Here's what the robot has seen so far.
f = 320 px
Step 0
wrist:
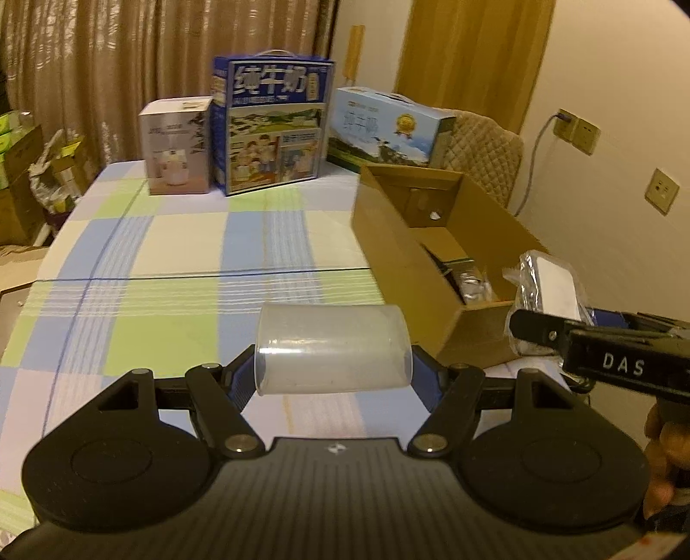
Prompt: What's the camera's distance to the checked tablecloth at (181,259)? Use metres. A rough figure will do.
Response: 0.45

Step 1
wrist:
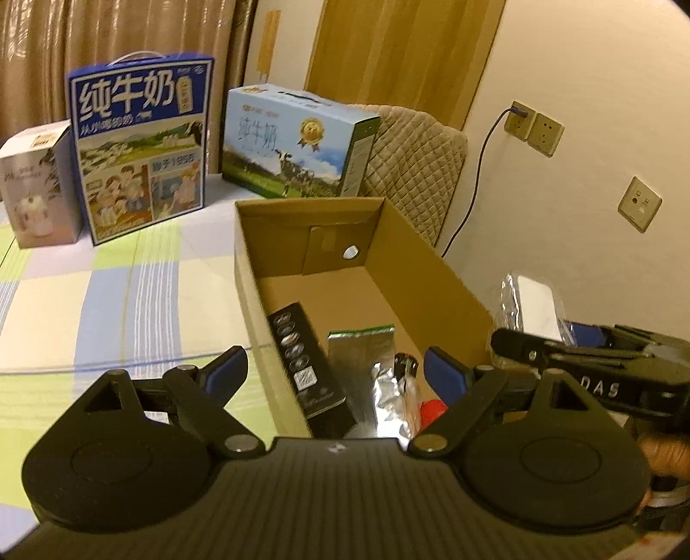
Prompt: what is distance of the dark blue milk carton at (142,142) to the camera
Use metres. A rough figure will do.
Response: 0.38

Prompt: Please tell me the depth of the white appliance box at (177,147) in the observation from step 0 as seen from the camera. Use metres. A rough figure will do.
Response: 0.52

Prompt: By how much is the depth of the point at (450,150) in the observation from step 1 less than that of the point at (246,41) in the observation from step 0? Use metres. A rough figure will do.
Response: 0.37

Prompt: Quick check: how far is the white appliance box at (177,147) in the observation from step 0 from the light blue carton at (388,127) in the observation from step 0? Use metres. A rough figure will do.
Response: 0.45

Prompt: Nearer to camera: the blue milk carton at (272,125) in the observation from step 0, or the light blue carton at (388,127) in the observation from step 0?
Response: blue milk carton

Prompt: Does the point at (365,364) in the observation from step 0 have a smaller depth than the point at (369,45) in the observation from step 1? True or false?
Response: true

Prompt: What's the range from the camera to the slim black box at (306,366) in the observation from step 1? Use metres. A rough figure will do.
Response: 0.25

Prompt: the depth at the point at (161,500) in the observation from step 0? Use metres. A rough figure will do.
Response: 0.04

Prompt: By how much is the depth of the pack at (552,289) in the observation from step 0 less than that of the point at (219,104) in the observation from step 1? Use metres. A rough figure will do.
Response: 0.93

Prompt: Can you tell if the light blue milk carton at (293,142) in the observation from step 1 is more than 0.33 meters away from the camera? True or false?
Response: true

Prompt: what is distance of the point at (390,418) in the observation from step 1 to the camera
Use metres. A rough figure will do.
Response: 0.27

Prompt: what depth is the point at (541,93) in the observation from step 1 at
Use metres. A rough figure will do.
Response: 0.58

